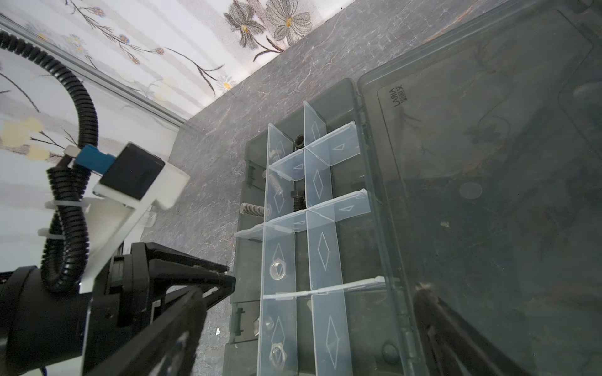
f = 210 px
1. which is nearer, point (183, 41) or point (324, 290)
point (324, 290)
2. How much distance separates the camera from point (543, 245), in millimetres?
Point (543, 245) sits about 149 mm away.
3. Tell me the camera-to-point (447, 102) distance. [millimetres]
That's 222 mm.
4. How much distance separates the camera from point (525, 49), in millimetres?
Point (525, 49) sits about 194 mm away.
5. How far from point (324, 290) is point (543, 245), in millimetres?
Straight line: 160 mm.
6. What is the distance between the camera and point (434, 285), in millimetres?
I'd say 180 mm.
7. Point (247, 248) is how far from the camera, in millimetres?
295 mm.
